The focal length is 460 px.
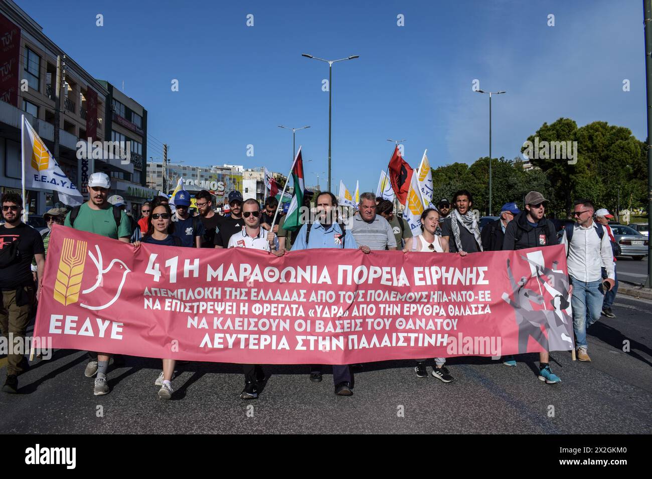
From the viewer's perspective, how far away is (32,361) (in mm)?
5340

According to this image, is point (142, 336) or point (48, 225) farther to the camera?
point (48, 225)

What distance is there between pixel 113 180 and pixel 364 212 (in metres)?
45.5

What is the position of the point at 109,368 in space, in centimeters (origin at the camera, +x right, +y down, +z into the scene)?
(-242, 143, 517)

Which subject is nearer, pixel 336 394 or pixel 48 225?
pixel 336 394

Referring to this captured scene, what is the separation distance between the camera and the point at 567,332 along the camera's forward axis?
5.04 metres

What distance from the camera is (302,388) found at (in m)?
4.59

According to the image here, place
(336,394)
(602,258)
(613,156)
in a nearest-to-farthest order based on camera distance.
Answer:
(336,394)
(602,258)
(613,156)

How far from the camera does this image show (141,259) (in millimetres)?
4578

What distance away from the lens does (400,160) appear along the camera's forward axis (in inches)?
402

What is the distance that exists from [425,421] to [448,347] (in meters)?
1.17

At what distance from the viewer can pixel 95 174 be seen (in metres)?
4.76

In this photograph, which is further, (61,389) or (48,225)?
(48,225)

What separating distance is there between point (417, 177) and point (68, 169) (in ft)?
110

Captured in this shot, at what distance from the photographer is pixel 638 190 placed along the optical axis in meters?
36.4

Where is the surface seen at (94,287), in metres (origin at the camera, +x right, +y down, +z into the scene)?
(-2.26, 0.47, 4.52)

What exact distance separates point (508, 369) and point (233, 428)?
3.23 metres

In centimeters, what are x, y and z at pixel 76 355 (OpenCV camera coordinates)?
(-307, 143, 571)

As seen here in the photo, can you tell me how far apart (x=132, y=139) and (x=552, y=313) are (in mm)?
56905

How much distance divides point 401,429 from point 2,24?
29.0 metres

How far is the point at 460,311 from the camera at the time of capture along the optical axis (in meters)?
4.85

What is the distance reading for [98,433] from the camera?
11.3 feet

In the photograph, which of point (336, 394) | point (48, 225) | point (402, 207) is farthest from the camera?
point (402, 207)
